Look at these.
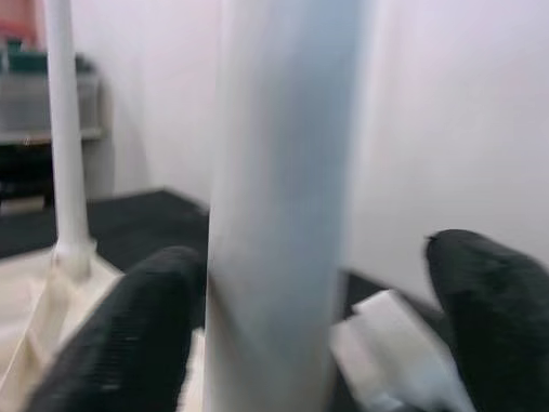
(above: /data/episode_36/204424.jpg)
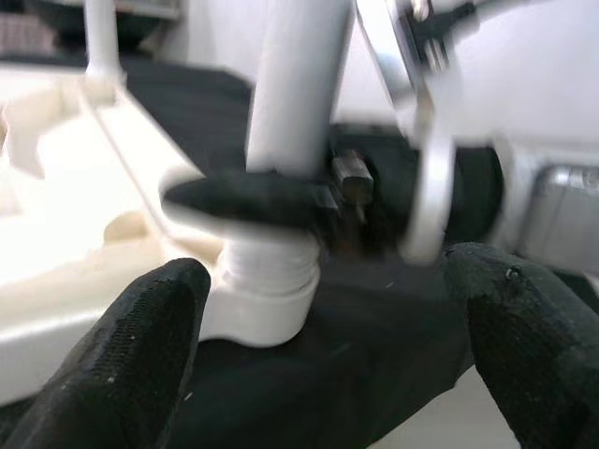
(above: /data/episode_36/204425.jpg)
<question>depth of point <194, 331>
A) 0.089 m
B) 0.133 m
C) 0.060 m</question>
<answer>A</answer>
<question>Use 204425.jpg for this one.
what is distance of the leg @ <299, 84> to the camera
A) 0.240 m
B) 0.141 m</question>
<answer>B</answer>
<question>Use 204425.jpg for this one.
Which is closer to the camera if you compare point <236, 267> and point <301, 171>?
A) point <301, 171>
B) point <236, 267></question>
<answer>A</answer>
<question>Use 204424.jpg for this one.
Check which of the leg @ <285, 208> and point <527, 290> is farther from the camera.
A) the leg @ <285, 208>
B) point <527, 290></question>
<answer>A</answer>
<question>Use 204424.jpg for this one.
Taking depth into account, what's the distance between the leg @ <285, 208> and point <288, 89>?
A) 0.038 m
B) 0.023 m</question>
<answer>B</answer>
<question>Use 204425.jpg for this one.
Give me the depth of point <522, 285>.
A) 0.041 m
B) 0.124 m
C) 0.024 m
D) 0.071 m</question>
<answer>D</answer>
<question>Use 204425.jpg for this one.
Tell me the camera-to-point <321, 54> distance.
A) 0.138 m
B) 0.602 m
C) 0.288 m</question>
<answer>A</answer>
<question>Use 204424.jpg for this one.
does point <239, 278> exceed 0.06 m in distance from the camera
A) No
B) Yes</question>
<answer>B</answer>
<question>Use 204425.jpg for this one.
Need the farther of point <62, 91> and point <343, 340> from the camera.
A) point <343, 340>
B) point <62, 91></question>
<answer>B</answer>
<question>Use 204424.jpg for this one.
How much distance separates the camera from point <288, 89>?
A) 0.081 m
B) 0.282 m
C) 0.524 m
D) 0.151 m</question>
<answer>A</answer>
